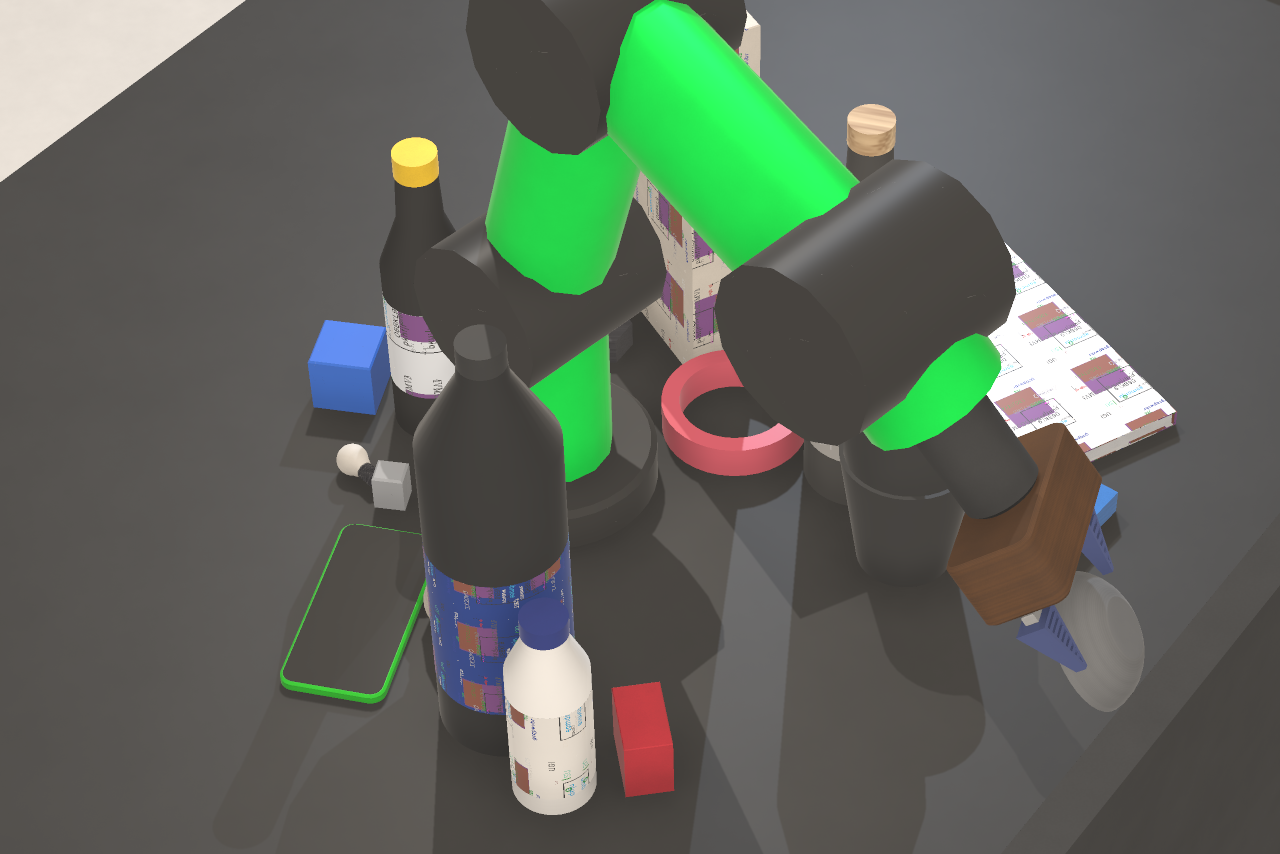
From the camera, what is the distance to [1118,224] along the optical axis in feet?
7.588

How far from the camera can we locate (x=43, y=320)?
2264mm

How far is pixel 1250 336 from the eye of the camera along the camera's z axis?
7.293 feet

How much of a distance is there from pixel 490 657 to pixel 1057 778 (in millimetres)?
359

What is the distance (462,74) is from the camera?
2459 millimetres

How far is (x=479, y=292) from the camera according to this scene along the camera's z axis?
195.6 cm

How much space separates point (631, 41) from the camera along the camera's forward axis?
1.749 meters

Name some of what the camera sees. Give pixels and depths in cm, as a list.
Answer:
- cup [894, 523]: 200.4 cm

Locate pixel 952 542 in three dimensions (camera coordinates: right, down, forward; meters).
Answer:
(0.203, 0.075, 2.044)

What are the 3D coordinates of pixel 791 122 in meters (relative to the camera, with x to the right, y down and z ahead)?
(0.083, -0.166, 1.717)

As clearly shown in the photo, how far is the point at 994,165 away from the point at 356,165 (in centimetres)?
48.2

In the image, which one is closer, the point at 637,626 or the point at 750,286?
the point at 750,286

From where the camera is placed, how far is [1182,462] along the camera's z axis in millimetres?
2134

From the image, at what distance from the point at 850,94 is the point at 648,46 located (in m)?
0.705

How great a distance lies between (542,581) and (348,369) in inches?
13.79

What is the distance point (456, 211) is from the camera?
92.16 inches

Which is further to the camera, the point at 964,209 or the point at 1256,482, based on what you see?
the point at 1256,482
